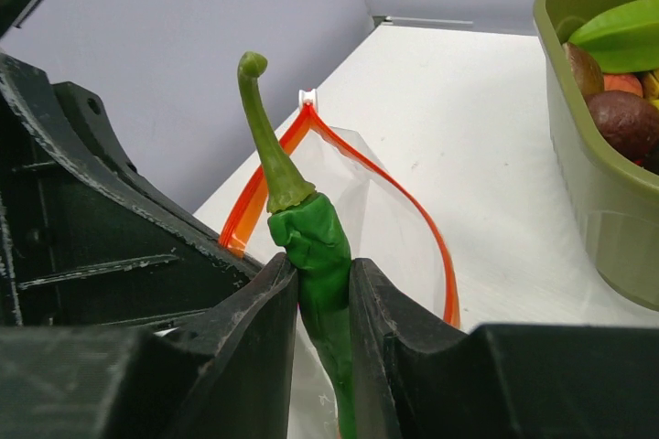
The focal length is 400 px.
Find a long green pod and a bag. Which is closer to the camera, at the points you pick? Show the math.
Long green pod: pixel (305, 224), depth ~ 12.3 cm
Bag: pixel (391, 230), depth ~ 41.0 cm
Comparison: 12.3 < 41.0
Closer to the camera: long green pod
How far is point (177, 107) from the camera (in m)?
0.562
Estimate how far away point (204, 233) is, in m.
0.154
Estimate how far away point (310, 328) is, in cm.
13.4
